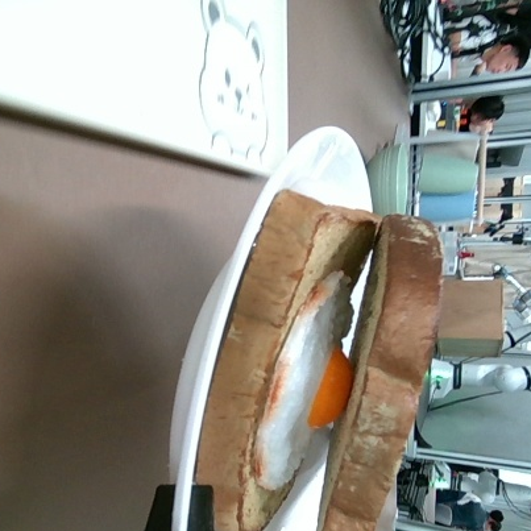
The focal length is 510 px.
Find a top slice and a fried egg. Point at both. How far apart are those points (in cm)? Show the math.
Top slice: at (398, 355), depth ~ 17.1 cm
Fried egg: at (318, 382), depth ~ 19.8 cm
Gap in the image plane ~ 2.5 cm
Depth gap = 19.8 - 17.1 = 2.7 cm
Distance = sqrt(gap in the image plane**2 + depth gap**2) = sqrt(2.5**2 + 2.7**2) = 3.7 cm
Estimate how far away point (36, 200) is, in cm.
19.8
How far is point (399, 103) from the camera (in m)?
1.101
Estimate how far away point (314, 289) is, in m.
0.180
